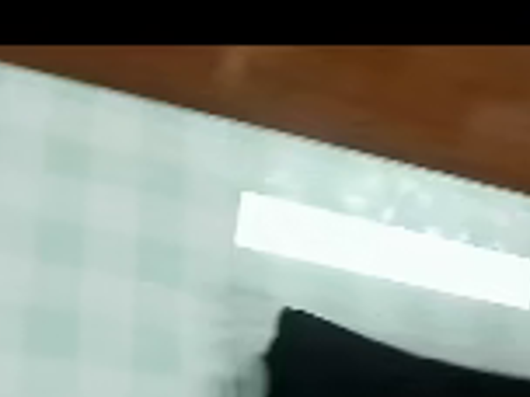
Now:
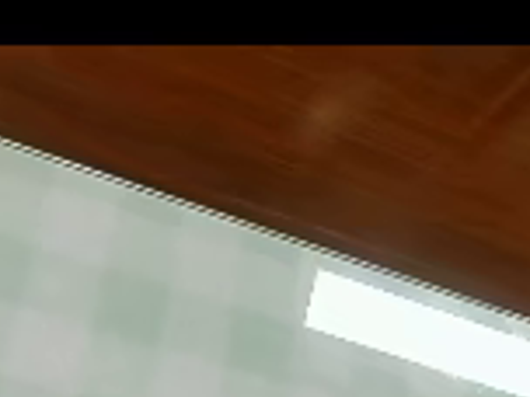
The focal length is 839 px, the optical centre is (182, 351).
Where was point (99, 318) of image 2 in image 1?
out of view
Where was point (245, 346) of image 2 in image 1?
[49, 156]
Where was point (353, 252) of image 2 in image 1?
[132, 89]
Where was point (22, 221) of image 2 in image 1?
out of view
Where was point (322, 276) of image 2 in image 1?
[108, 107]
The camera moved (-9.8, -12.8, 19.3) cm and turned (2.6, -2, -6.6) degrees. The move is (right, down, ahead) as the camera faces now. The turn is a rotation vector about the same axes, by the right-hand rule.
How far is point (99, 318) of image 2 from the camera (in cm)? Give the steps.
Match in image 1: out of view, so can't triangulate
Depth by eye ≈ 43.8 cm
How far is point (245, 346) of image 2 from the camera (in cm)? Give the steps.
Match in image 1: (49, 156)
Lens distortion: small
With the camera's turn undone = (49, 156) rotated by (-2.6, 2, 6.6) degrees = (101, 184)
Disparity in y = 184 − 346 = -162 px
Pixels from centre = 184 − 351 = -167 px
Depth = (focal length × move down − pixels from centre × move ahead) / disparity = (839 × (-12.8) − (-167) × 19.3) / (-162) = (-10739.2 − (-3223.1)) / (-162) = -7516.1 / (-162) = 46.4 cm
